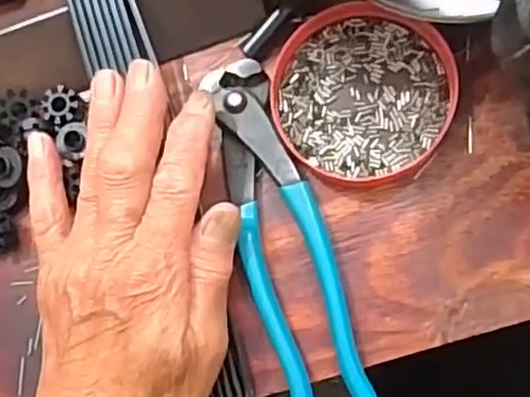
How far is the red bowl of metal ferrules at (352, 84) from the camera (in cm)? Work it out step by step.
Endpoints: (269, 94), (459, 94)
Physical size ≈ 8.5 cm
Size in pixels = 459 - 269 = 190 px
Focal length ≈ 650 px
Distance from the camera = focal length * physical size / size in pixels = 650 * 8.5 / 190 = 29.1 cm
